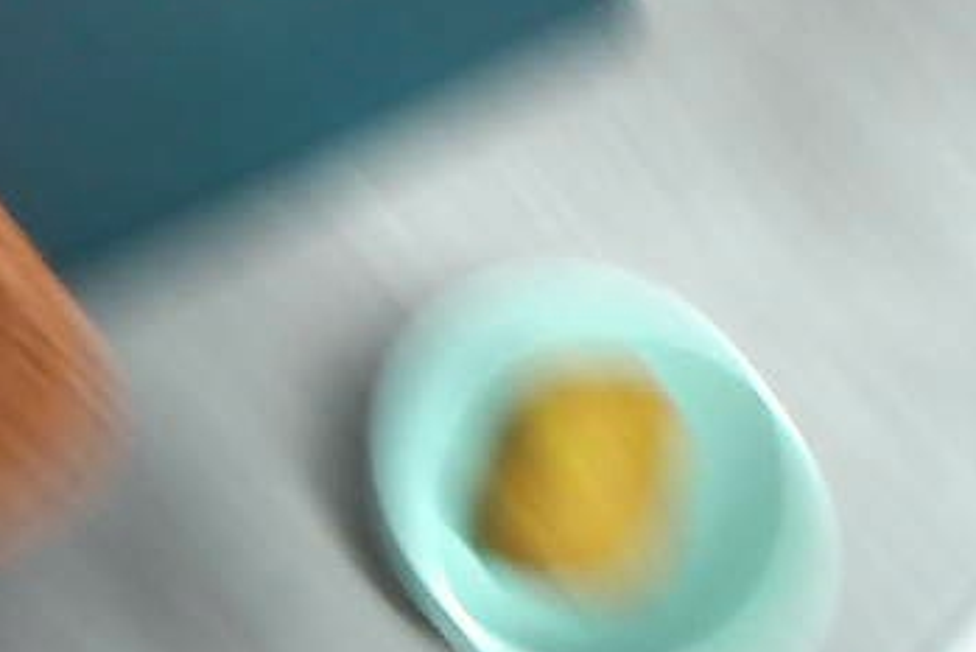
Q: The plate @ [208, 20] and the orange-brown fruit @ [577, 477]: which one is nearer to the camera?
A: orange-brown fruit
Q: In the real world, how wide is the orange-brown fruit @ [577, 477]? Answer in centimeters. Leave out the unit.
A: 5.3
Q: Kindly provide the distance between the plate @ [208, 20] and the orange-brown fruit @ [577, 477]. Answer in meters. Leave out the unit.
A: 0.197
